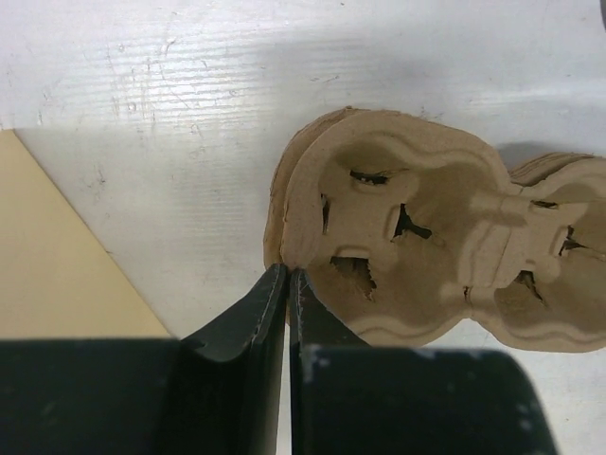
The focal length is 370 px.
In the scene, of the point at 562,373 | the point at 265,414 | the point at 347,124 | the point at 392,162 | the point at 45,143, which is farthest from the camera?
the point at 562,373

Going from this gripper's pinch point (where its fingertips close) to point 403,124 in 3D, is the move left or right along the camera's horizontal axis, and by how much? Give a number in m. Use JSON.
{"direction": "right", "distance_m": 0.045}

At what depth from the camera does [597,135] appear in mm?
226

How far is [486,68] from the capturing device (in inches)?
8.21

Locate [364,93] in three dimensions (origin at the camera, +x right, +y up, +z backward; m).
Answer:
(0.036, 0.078, -0.210)

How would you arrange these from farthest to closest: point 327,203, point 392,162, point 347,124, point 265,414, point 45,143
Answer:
point 45,143, point 327,203, point 392,162, point 347,124, point 265,414

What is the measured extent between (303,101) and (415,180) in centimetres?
7.7

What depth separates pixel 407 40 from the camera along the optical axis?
201mm

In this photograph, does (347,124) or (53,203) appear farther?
(53,203)

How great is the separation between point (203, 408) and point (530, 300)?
228mm

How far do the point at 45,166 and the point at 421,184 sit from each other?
21.2 cm

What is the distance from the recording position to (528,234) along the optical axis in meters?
0.167

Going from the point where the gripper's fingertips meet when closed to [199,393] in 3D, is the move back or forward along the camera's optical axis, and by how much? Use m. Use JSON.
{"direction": "back", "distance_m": 0.110}

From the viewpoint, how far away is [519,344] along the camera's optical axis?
191 millimetres

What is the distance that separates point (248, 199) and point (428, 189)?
0.105m

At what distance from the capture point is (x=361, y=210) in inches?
7.57

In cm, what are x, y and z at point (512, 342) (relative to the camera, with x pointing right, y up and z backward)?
(10.9, -5.7, -19.0)

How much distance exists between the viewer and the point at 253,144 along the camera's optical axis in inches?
8.55

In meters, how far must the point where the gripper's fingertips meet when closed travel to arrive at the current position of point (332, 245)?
0.051

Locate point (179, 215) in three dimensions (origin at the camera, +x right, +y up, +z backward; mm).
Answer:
(-75, 10, -230)

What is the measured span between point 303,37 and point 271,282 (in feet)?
0.468

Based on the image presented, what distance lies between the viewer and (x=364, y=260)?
8.01 inches

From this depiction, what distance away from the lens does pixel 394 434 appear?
0.096 ft

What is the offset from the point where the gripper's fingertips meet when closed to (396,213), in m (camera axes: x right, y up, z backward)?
(0.055, 0.027, -0.046)

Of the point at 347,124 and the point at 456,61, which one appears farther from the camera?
the point at 456,61

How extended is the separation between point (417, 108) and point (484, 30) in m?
0.053

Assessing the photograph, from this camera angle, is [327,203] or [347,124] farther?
[327,203]
